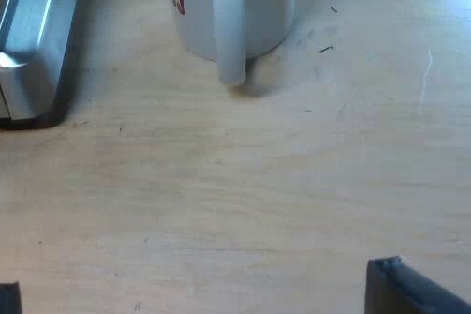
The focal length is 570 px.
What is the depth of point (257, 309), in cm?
28.3
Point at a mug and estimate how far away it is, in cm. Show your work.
Location: (195, 5)
Opposite edges: (174, 16), (294, 16)
Span in pixels = 294 - 174 = 120 px
Actual span ≈ 7.7 cm
Distance = focal length · actual span / span in pixels = 570 · 7.7 / 120 = 36.6 cm
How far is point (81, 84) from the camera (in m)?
0.384
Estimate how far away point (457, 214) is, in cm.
29.5
